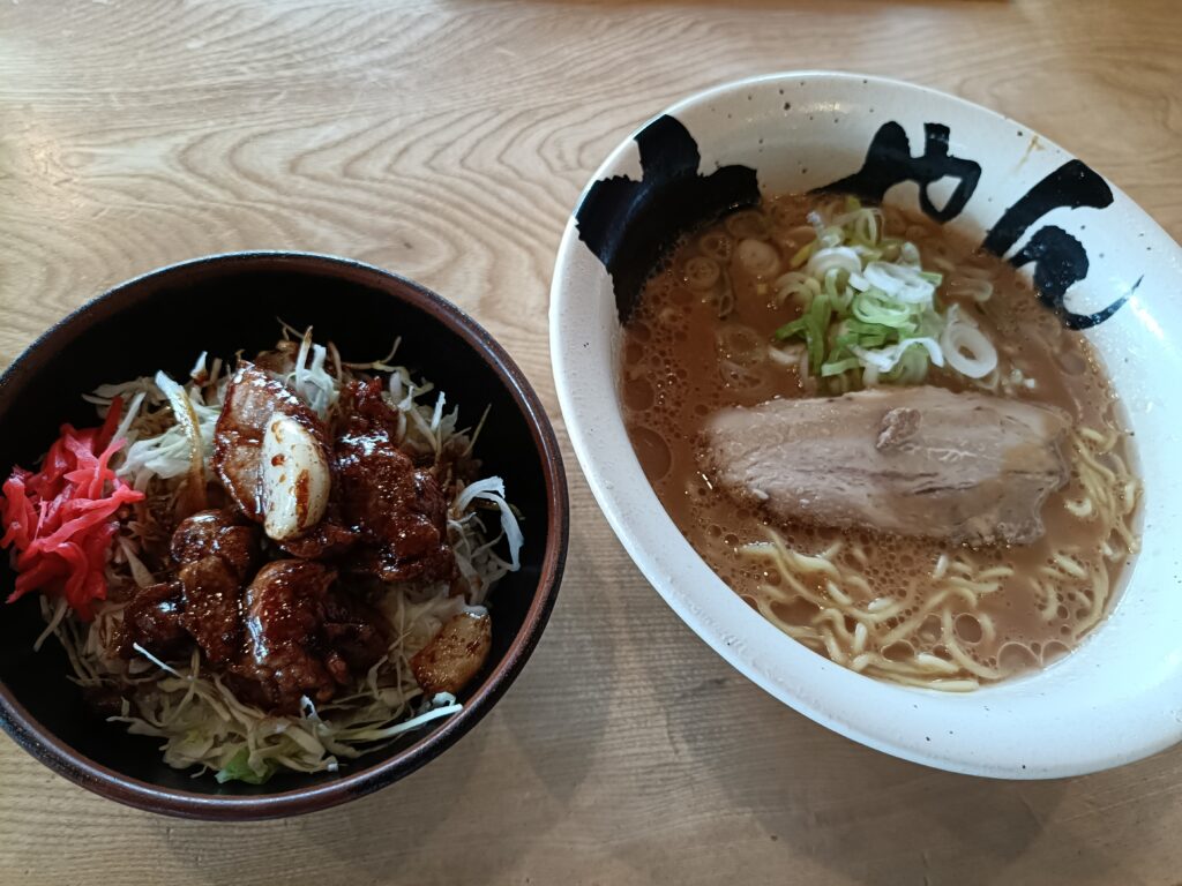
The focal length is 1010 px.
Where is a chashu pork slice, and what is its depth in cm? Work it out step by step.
Position in the image: (896, 460)
Opposite edges: (704, 453), (1067, 472)
Size in pixels = √((1067 − 704)² + (472 − 453)²) = 363 px
True size ≈ 11.1 cm
Depth = focal length × true size ÷ size in pixels = 1010 × 11.1 ÷ 363 = 30.9 cm
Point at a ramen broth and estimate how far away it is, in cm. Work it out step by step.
Position in the image: (873, 568)
Opposite edges: (642, 298), (1096, 621)
Size in pixels = √((1096 − 642)² + (621 − 298)²) = 557 px
True size ≈ 17.0 cm
Depth = focal length × true size ÷ size in pixels = 1010 × 17.0 ÷ 557 = 30.8 cm
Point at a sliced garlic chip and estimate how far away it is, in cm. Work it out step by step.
Position in the image: (292, 479)
Opposite edges: (290, 415), (293, 537)
Size in pixels = √((293 − 290)² + (537 − 415)²) = 122 px
True size ≈ 2.9 cm
Depth = focal length × true size ÷ size in pixels = 1010 × 2.9 ÷ 122 = 24.0 cm
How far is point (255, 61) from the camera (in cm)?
37.7
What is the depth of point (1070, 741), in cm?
23.9
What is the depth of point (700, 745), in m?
0.276
